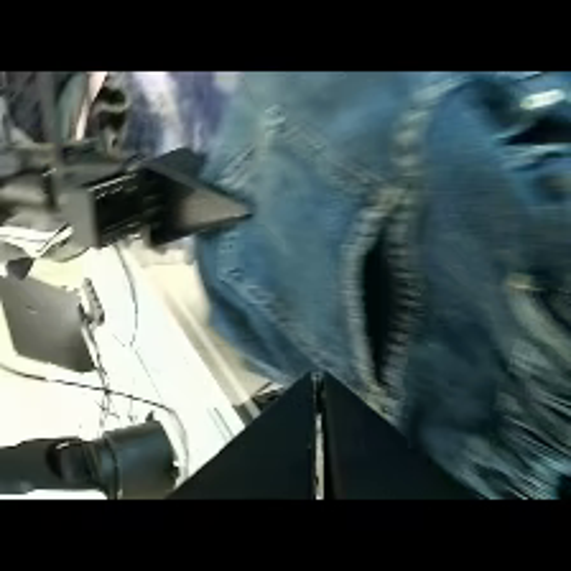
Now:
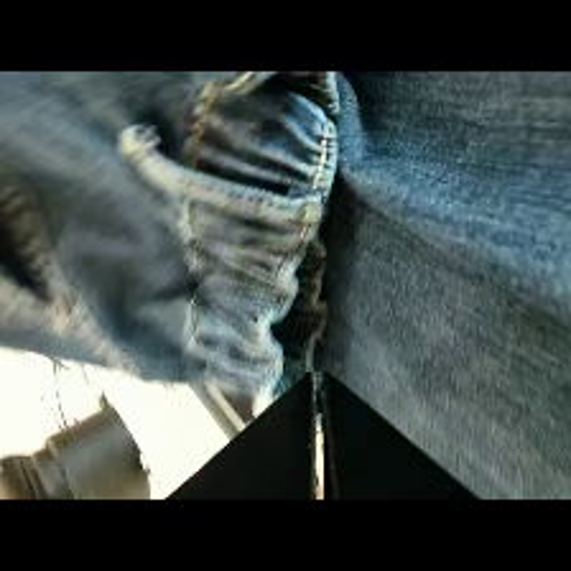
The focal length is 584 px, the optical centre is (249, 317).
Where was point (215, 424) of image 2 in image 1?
[234, 424]
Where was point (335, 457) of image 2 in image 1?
on the gripper
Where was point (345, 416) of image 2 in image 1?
on the gripper
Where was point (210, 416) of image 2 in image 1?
[231, 418]
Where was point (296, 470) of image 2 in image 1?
on the gripper
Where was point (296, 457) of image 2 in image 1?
on the gripper
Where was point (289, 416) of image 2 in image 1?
on the gripper
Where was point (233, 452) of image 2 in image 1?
on the gripper
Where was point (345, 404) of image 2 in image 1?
on the gripper
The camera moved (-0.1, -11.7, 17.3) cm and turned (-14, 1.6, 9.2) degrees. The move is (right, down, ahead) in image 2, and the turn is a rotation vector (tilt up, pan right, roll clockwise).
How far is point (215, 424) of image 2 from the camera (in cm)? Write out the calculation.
In image 1: (234, 424)
Lens distortion: small
Without the rotation = (234, 424) rotated by (14, -1.6, -9.2) degrees = (224, 283)
Shift in y = 283 - 424 = -141 px
Pixels from centre = 283 - 317 = -34 px
Depth = (focal length * move down - pixels from centre * move ahead) / shift = (584 * (-11.7) - (-34) * 17.3) / (-141) = (-6832.8 - (-588.2)) / (-141) = -6244.6 / (-141) = 44.3 cm
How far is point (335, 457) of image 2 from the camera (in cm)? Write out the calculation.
In image 1: it moves with the camera, so can't triangulate
Depth ≈ 12.8 cm
